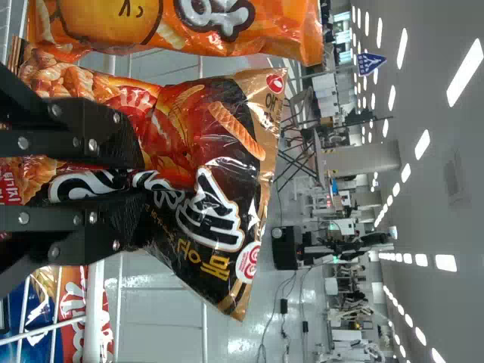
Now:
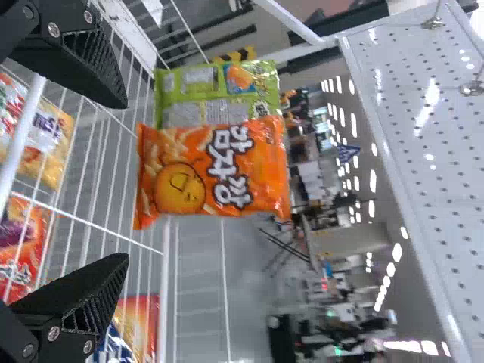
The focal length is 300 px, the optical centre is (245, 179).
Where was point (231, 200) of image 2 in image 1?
[213, 19]
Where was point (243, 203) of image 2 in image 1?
[236, 27]
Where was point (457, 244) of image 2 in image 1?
out of view
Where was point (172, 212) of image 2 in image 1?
[96, 37]
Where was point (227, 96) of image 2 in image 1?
out of view
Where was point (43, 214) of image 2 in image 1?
out of view
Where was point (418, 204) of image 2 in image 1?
out of view
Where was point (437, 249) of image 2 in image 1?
out of view
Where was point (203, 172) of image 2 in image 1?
out of view
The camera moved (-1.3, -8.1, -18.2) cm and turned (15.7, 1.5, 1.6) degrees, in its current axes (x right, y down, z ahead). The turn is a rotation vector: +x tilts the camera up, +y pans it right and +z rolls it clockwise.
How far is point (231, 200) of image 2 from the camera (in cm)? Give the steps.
Same point in image 1: (213, 19)
Lens distortion: small
Corrected for the turn = (213, 19) rotated by (-15.7, -1.5, -1.6) degrees = (206, 114)
Parallax in y = 114 - 200 = -86 px
Pixels from centre = 114 - 179 = -65 px
Depth = (focal length · move down - pixels from centre · move ahead) / parallax = (300 · (-8.1) - (-65) · (-18.2)) / (-86) = (-2430 - 1183) / (-86) = -3613 / (-86) = 42.0 cm
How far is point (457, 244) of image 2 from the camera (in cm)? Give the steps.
Same point in image 1: out of view, so can't triangulate
Estimated depth ≈ 33.8 cm
